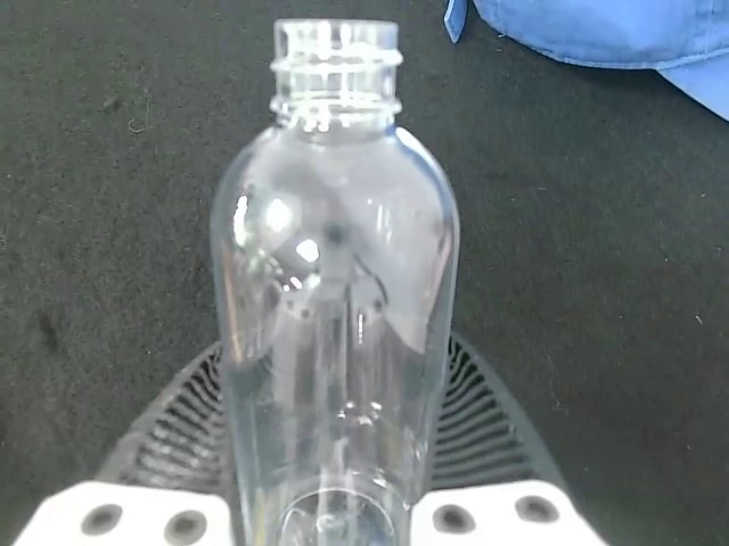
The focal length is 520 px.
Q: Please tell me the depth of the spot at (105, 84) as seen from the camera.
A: 27.7cm
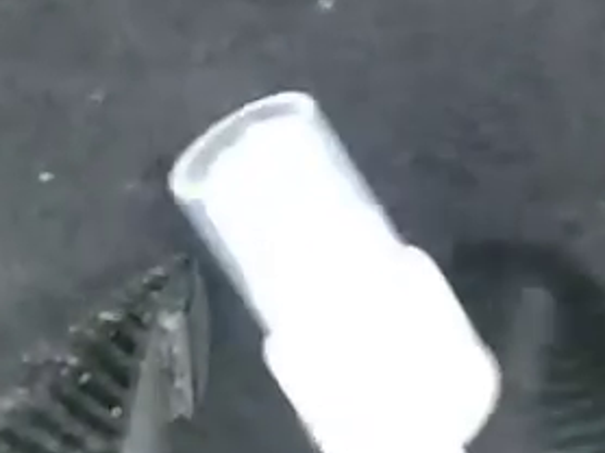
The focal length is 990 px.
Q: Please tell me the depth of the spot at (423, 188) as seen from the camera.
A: 12.6cm
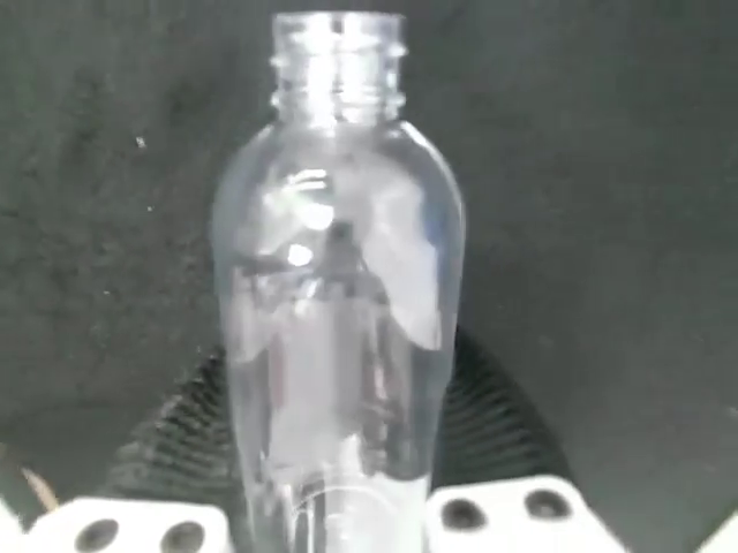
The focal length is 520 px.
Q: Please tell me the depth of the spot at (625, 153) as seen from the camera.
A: 11.4cm
